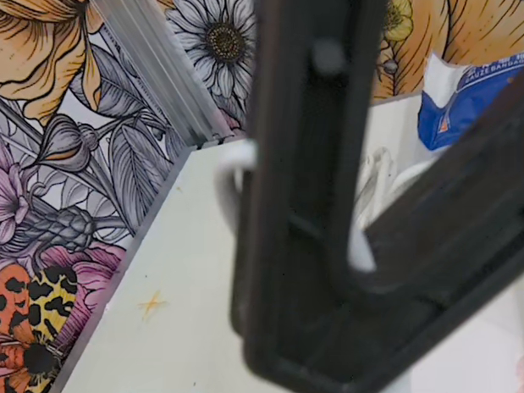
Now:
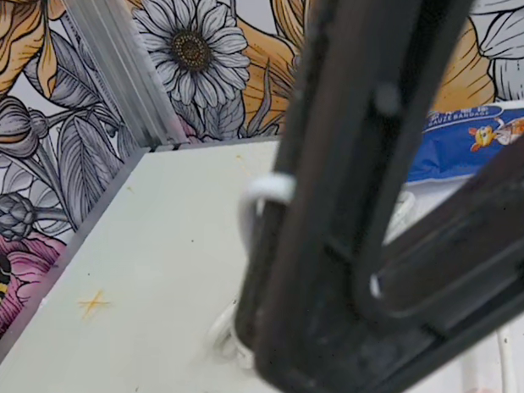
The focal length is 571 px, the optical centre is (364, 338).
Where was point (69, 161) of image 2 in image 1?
[121, 169]
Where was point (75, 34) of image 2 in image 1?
[114, 44]
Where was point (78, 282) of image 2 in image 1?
[137, 285]
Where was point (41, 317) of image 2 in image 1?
[106, 322]
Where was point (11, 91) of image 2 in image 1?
[60, 109]
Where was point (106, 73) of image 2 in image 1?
[147, 78]
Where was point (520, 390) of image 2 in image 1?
out of view
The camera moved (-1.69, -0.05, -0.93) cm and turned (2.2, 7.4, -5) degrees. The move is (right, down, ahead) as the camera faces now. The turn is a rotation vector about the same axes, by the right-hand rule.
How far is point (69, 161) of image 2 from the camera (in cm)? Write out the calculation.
Match in image 1: (121, 169)
Lens distortion: small, but non-square pixels can throw off triangulation
Estimated depth ≈ 56.3 cm
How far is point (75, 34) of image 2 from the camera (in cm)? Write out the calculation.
Match in image 1: (114, 44)
Lens distortion: small, but non-square pixels can throw off triangulation
Estimated depth ≈ 57.2 cm
